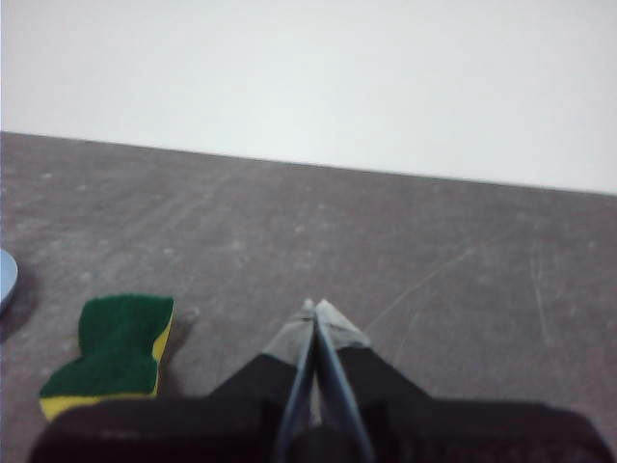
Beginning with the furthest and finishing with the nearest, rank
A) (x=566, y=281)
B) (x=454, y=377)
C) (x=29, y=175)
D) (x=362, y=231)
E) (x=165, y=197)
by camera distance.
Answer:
(x=29, y=175)
(x=165, y=197)
(x=362, y=231)
(x=566, y=281)
(x=454, y=377)

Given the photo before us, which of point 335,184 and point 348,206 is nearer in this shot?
point 348,206

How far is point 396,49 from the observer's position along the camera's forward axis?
702 mm

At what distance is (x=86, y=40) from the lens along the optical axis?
77.3cm

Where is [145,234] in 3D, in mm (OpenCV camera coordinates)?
(-203, 5, 517)

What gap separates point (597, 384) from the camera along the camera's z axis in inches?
13.29

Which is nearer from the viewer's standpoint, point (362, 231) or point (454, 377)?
point (454, 377)

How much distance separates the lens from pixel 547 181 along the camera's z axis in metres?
0.753

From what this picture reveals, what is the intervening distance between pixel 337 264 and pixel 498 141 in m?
0.427

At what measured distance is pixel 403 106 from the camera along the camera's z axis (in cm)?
73.8

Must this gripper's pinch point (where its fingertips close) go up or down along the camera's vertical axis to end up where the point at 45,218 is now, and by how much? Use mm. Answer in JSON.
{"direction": "up", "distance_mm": 40}

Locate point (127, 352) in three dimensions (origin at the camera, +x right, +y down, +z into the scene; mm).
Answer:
(-128, 83, 296)

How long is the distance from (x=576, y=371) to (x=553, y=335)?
0.149 feet

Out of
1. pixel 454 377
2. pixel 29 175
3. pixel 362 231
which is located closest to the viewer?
pixel 454 377

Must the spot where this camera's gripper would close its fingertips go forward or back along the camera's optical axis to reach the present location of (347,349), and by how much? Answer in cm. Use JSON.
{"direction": "back", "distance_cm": 3.4}

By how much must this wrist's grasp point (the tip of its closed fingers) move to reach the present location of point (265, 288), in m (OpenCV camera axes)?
(-0.050, 0.032, 0.296)

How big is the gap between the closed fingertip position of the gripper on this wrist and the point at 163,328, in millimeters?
238

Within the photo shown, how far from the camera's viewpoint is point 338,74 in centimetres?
73.2

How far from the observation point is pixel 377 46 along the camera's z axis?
705 millimetres

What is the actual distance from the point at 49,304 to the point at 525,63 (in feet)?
2.343

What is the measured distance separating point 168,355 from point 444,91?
1.953 ft

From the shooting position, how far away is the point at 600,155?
72.1 centimetres

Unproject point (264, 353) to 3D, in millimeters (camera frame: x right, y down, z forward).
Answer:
(-12, 28, 98)

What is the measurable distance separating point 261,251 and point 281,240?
3.5 cm

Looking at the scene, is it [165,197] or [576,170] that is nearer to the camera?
[165,197]

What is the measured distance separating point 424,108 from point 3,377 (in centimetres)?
66.3

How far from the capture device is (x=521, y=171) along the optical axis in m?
0.752
